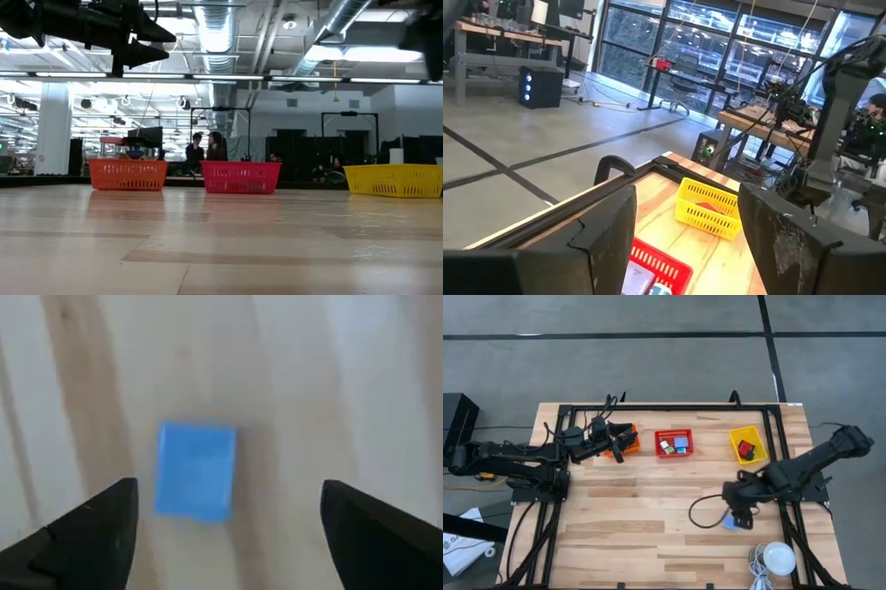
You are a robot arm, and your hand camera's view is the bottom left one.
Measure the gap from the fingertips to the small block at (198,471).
12.0 centimeters
